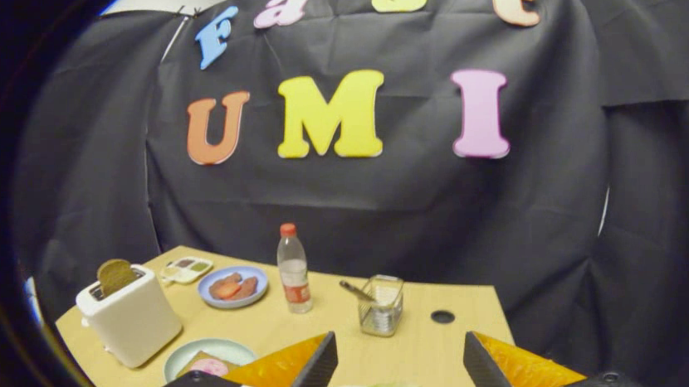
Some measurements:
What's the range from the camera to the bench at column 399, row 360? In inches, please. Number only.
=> 14.9
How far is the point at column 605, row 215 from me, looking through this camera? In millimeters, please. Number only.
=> 485
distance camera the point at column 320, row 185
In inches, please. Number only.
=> 33.9
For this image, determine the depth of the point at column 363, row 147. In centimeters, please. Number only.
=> 80.1
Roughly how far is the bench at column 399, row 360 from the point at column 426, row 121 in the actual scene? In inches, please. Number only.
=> 27.2
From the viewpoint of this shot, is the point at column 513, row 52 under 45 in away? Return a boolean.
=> true
